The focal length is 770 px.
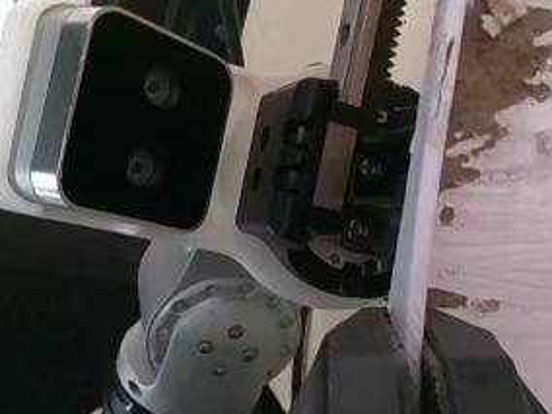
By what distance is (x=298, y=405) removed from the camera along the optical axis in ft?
0.241

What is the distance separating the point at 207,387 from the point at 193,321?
0.101ft

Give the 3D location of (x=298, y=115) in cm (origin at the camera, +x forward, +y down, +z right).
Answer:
(16.5, -1.9, 0.5)

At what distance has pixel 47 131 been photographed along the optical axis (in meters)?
0.152

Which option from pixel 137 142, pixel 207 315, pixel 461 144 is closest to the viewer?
pixel 461 144

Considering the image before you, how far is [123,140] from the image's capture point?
160mm

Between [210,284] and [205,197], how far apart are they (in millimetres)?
79

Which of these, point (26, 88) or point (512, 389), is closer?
point (512, 389)

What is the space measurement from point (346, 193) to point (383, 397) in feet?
0.326

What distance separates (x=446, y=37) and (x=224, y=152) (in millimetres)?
96

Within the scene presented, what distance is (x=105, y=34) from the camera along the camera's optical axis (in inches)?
5.98

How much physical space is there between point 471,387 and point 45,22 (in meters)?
0.115

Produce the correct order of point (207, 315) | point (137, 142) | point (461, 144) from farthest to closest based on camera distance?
point (207, 315) → point (137, 142) → point (461, 144)

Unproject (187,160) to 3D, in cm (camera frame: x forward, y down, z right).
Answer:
(17.4, -1.0, -1.9)

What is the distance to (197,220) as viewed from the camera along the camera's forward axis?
0.585 feet

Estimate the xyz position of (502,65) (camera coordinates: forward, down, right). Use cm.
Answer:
(12.1, -2.2, 3.6)

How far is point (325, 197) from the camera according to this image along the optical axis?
0.165 meters

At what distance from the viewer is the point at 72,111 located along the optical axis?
0.150 metres

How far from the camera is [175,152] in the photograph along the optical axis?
0.171m

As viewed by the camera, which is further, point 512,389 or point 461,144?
point 461,144

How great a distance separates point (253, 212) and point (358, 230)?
2.4cm

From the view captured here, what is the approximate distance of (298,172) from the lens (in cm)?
16.4
